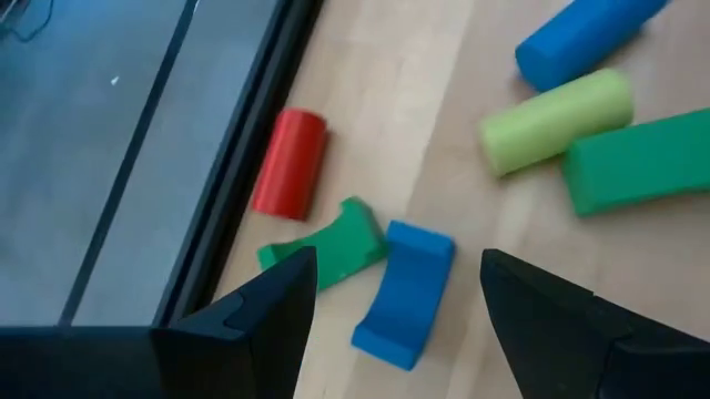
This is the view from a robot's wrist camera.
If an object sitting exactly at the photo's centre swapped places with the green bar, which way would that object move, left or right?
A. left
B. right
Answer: B
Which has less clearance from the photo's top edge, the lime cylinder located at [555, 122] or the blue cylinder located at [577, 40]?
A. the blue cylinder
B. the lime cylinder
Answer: A
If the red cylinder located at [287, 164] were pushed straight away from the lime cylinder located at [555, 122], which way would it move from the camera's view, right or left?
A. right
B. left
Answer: B
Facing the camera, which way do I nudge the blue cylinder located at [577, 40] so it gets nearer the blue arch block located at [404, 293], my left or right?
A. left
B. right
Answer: B
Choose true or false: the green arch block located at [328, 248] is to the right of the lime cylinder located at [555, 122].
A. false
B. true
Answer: A
